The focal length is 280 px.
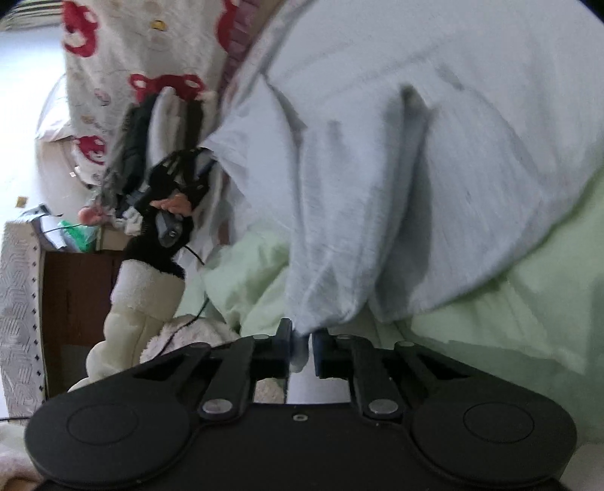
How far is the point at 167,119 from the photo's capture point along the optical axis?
555 millimetres

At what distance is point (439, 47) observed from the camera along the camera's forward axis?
0.411 ft

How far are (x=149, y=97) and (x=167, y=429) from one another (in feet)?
2.601

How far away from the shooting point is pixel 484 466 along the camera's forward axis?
0.103ft

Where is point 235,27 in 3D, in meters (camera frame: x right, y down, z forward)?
(-0.145, -0.551, 0.465)

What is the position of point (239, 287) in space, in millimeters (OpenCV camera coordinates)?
(-62, 26, 292)

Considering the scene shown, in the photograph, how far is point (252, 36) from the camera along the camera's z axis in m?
0.485

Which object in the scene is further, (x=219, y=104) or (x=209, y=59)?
(x=219, y=104)

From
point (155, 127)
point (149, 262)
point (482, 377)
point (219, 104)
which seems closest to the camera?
point (482, 377)

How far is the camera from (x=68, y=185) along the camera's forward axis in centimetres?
112.7

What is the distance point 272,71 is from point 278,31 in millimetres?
85

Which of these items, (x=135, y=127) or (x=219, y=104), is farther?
(x=219, y=104)

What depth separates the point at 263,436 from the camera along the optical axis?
0.157 ft

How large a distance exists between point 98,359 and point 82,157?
1.095 m

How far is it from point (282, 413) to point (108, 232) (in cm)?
132.5

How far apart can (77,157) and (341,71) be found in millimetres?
1272

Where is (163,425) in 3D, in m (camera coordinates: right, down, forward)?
(-0.028, 0.034, 0.046)

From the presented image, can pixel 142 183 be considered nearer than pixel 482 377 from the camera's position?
No

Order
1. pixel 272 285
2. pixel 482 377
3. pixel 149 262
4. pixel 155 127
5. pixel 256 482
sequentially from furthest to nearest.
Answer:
pixel 155 127 > pixel 149 262 > pixel 272 285 > pixel 482 377 > pixel 256 482

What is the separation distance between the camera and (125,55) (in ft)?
1.534

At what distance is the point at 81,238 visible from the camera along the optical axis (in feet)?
3.180

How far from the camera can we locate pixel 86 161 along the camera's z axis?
921 millimetres

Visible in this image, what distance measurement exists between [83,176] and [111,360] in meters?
1.236
